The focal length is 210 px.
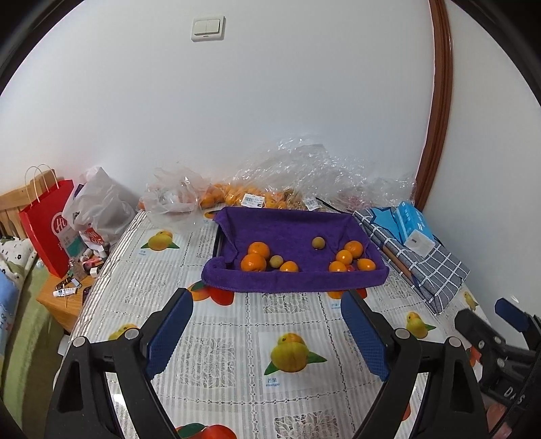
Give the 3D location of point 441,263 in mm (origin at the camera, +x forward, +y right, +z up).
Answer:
(399, 459, -78)

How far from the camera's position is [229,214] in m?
0.476

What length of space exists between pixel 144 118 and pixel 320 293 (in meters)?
0.653

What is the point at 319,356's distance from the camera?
0.248m

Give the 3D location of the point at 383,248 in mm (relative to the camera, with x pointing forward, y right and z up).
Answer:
(424, 269, -32)

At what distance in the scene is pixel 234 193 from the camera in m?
0.558

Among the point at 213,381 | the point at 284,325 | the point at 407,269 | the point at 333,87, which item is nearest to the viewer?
the point at 213,381

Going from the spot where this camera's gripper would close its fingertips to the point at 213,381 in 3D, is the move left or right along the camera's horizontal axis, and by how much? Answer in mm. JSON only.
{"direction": "left", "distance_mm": 67}

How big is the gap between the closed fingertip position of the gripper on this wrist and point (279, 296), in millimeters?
218

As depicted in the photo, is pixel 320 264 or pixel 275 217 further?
pixel 275 217

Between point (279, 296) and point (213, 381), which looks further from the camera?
point (279, 296)

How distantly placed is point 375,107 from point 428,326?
2.042 feet

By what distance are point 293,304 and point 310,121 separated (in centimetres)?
49.8

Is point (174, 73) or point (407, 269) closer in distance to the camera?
point (407, 269)

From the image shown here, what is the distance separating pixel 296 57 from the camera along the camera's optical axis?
41.7cm

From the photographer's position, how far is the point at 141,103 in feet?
1.442

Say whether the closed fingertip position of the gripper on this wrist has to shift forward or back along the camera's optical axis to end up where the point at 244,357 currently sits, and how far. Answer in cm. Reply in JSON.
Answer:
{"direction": "forward", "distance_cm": 11.2}

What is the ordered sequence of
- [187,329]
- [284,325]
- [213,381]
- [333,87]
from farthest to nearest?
[333,87]
[284,325]
[187,329]
[213,381]

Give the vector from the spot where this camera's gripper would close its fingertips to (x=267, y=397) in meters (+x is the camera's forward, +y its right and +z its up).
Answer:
(0.067, 0.001, -0.166)

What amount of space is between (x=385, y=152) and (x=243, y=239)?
567mm

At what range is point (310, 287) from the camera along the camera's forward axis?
341 millimetres

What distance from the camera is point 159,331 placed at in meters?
0.071

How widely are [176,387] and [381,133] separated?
0.809 meters

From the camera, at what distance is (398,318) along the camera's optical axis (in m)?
0.300

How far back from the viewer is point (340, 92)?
0.481m

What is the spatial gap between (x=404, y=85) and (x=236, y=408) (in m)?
0.910

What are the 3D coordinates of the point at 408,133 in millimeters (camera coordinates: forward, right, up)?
(549, 504, 361)
